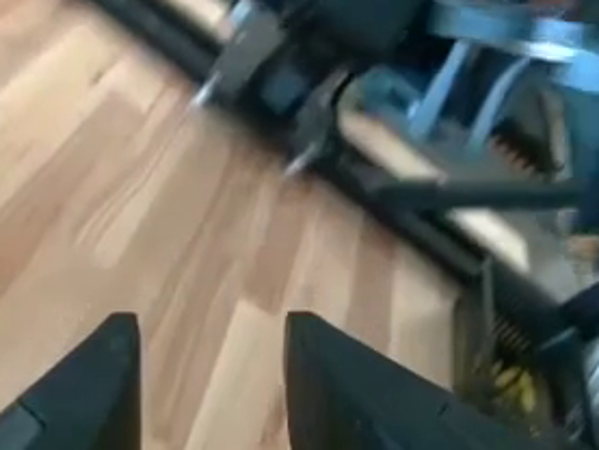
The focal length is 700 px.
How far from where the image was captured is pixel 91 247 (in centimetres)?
43.5

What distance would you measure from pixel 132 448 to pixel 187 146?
1.647ft

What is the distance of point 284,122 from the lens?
665 mm

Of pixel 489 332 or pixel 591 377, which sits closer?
pixel 489 332

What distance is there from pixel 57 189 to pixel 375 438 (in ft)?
1.34

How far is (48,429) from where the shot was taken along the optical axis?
65 millimetres

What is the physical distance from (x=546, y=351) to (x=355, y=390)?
653 millimetres

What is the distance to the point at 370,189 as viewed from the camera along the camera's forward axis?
68.9cm

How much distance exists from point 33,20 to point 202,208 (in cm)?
21.0

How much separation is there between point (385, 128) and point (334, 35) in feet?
0.85

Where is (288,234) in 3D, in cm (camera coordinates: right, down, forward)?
(-1.1, 0.8, 59.1)

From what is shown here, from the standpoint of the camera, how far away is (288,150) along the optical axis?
0.67 meters

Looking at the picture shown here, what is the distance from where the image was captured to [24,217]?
41.2 cm

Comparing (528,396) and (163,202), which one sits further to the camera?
(528,396)

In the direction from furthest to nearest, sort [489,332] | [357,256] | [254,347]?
[357,256] > [489,332] > [254,347]

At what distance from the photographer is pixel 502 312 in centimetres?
69.5

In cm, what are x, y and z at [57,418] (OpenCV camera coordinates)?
(-2.4, 1.9, 6.7)

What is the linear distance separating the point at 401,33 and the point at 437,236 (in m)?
0.22

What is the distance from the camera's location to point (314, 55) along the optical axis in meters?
0.63

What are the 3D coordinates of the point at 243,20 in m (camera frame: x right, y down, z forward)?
(-0.061, -0.215, 0.742)

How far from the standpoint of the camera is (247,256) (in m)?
0.54

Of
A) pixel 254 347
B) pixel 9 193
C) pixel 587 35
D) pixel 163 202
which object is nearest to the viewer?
pixel 587 35

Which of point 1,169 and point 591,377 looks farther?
point 591,377
